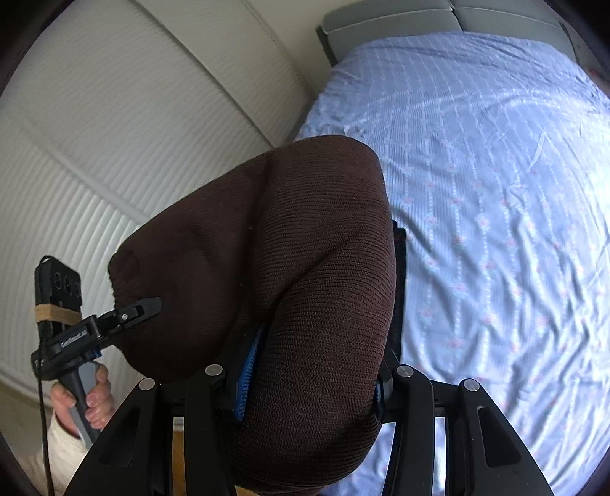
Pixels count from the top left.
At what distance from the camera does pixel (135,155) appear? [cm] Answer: 74.1cm
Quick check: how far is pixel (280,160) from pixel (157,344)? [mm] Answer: 154mm
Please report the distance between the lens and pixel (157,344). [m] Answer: 0.140m
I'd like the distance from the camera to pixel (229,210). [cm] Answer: 13.6cm
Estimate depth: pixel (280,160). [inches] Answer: 5.0in
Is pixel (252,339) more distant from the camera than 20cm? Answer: no
